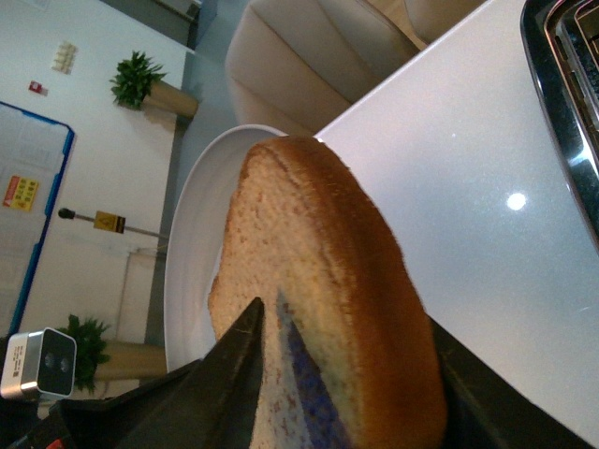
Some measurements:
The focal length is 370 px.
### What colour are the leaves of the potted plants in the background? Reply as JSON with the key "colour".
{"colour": "green"}

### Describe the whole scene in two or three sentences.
A slice of bread is seen close up between dark gripper fingers, with a white dish behind it on a glossy white table. The view is tilted, showing a padded beige chair beside the table. In the background there are potted plants and a whiteboard with a blue edge against a pale wall.

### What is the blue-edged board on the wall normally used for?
It is normally used for writing or displaying notes that people can read.

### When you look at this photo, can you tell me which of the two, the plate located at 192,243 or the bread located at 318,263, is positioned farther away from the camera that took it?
the plate

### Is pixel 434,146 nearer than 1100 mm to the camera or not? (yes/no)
yes

